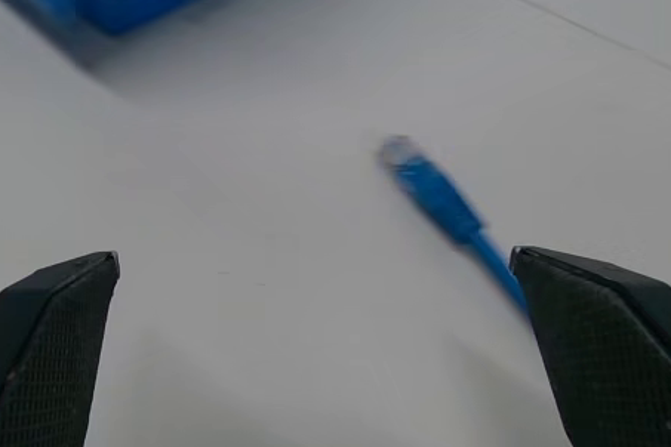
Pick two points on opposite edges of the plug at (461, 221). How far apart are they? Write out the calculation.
Real size ≈ 1.1 cm
Edge pixels: (445, 236), (474, 210)
Size in pixels = √((474 - 445)² + (236 - 210)²) = 39 px
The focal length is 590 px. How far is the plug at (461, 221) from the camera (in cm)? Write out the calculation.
Distance from the camera = focal length × real size / size in pixels = 590 × 1.1 / 39 = 16.6 cm
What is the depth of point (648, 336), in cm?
6.7
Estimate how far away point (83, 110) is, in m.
0.20
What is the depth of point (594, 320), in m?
0.08
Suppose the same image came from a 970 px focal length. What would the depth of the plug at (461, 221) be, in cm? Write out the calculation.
Distance from the camera = focal length × real size / size in pixels = 970 × 1.1 / 39 = 27.4 cm
